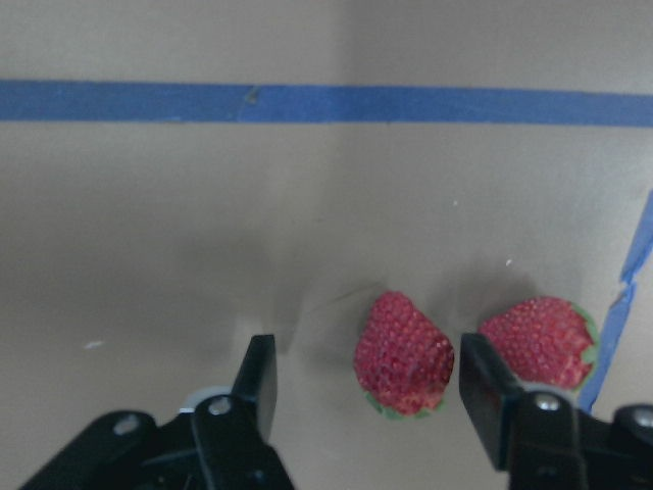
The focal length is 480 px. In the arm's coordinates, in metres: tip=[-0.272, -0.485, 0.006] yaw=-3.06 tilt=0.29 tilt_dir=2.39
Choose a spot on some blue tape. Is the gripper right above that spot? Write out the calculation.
Blue tape: pixel (26, 99)
Spot straight below the gripper: (368, 359)
Offset right in the picture ≈ -0.085 m
Offset up in the picture ≈ 0.087 m
Picture right, in the arm's axes = (cos(yaw), sin(yaw)) = (cos(-3.06), sin(-3.06)) = (-0.997, -0.082)
Picture up, in the arm's axes = (-sin(yaw), cos(yaw)) = (0.082, -0.997)
Move = offset right × picture right + offset up × picture up = -0.085 × (-0.997, -0.082) + 0.087 × (0.082, -0.997) = (0.092, -0.080) m
New position = tip + move = (-0.272, -0.485) + (0.092, -0.080) = (-0.180, -0.565) m
Length of the move = √(0.092² + (-0.080)²) = 0.122 m
Lined up (within 0.02 m)? 0.122 ≥ 0.02, so no
